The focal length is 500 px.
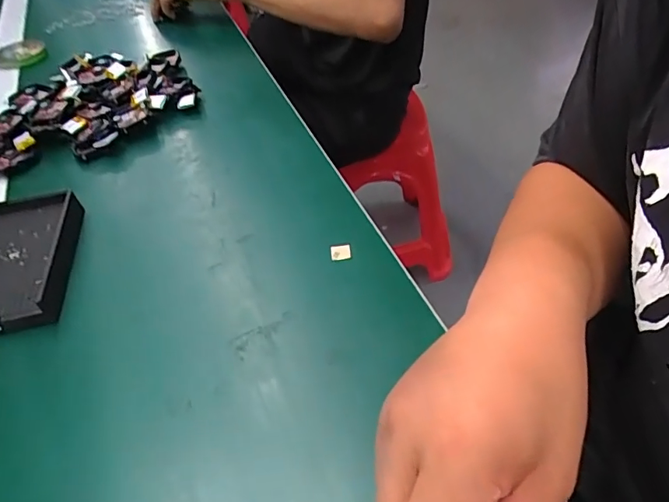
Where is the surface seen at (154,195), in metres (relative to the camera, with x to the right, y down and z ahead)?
(-0.171, -0.052, 0.501)

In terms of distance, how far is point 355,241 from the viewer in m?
0.41

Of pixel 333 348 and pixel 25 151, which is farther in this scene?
pixel 25 151

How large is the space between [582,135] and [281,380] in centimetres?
25.7

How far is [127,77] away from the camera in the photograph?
1.985 feet

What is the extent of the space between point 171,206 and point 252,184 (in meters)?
0.08

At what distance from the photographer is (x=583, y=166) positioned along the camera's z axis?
33.0cm

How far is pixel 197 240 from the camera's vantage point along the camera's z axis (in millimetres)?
439

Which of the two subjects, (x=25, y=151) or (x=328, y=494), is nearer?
(x=328, y=494)

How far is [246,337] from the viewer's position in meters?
0.36

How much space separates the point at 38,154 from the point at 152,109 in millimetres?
125

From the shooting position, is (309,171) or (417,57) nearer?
(309,171)

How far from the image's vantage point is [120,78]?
607mm

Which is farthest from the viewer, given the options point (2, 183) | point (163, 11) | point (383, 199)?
point (383, 199)

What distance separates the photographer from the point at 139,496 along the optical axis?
28.9 centimetres

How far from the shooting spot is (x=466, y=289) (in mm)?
1344

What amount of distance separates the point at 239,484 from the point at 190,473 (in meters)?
0.03

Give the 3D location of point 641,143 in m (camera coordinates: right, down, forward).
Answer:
(0.171, -0.060, 0.264)

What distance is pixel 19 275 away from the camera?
16.26 inches

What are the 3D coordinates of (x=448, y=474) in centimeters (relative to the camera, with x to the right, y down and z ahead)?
(3.9, 7.6, 16.3)

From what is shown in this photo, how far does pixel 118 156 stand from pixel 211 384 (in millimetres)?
321

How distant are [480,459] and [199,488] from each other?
18.8cm

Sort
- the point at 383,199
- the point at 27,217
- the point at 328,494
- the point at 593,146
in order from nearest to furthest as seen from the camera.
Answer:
1. the point at 328,494
2. the point at 593,146
3. the point at 27,217
4. the point at 383,199
